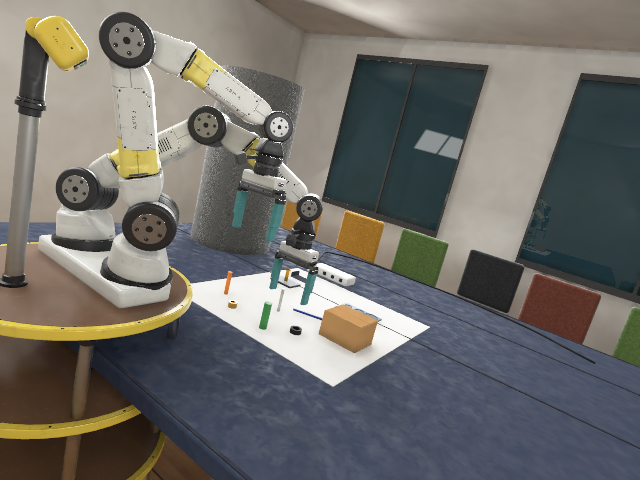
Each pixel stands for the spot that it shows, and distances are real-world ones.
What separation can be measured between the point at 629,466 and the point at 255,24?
181.41 inches

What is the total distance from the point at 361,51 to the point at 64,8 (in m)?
2.841

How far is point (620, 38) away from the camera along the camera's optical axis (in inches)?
121.34

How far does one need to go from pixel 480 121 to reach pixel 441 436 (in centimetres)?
352.0

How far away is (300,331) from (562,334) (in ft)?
7.959

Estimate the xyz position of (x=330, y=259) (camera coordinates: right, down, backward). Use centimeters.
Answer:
(6.4, 11.9, -251.9)

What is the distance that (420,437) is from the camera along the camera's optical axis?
1001 millimetres

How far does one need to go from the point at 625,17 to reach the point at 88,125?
4000mm

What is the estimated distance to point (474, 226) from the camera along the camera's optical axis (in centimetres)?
397.1

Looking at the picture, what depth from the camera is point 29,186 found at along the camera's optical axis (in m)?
0.895

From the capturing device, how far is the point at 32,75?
0.839 meters

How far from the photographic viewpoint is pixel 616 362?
192.3 centimetres

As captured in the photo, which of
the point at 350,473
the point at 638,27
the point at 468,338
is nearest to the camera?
the point at 350,473

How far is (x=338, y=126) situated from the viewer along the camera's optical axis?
15.681 ft

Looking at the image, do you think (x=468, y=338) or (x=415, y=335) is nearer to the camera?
(x=415, y=335)

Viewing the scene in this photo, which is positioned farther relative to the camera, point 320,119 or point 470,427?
point 320,119

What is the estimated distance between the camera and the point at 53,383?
98.7 centimetres

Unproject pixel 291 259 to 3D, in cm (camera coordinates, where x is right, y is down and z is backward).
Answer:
(-8.1, 5.6, -117.8)

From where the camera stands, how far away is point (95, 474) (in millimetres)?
1041

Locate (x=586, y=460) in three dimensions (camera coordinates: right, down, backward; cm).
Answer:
(69.6, 57.6, -107.7)

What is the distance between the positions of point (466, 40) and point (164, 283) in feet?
12.899

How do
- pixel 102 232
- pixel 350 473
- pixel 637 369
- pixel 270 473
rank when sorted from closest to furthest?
pixel 270 473, pixel 350 473, pixel 102 232, pixel 637 369

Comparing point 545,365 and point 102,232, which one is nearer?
point 102,232
